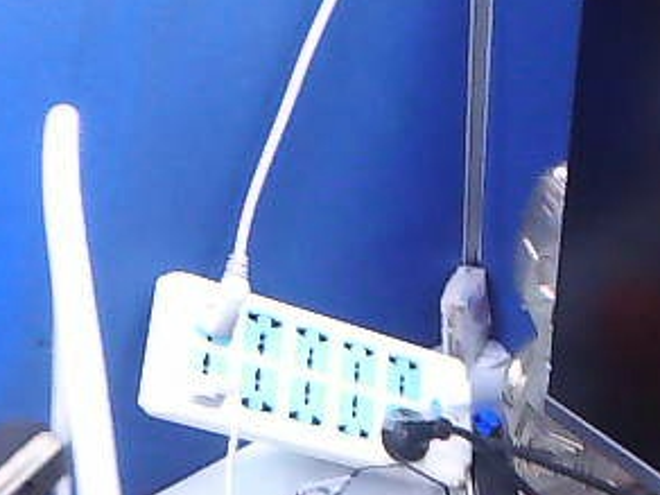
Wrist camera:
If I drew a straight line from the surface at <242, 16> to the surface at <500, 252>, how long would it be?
342 mm.

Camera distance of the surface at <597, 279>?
557 mm.

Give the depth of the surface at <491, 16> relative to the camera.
778 mm.

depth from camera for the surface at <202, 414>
679 mm.

